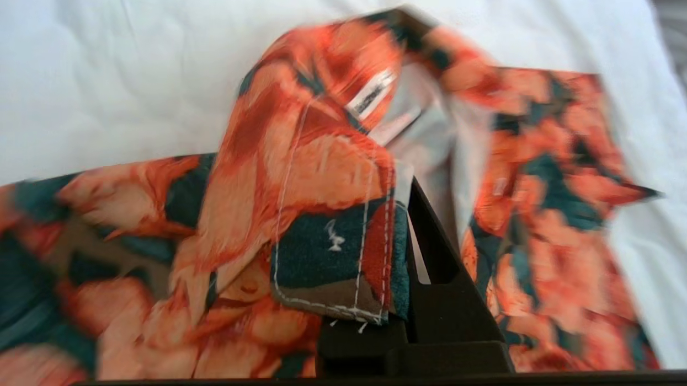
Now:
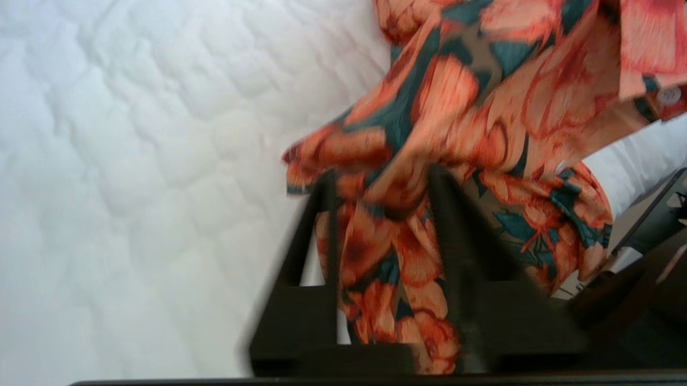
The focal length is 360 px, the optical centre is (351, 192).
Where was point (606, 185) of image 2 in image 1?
out of view
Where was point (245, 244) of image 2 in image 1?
out of view
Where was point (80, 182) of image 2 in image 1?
out of view
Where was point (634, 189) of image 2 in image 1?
out of view
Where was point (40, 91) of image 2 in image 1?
out of view
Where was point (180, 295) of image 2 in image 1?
out of view
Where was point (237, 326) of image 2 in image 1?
out of view
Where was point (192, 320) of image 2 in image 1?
out of view
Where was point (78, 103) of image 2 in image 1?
out of view
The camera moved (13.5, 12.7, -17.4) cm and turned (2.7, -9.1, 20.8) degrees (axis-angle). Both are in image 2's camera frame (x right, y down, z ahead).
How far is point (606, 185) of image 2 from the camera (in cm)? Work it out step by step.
Match in image 1: out of view, so can't triangulate
Depth by eye ≈ 50.5 cm
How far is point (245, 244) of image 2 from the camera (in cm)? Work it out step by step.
Match in image 1: out of view, so can't triangulate
Depth by eye ≈ 40.7 cm
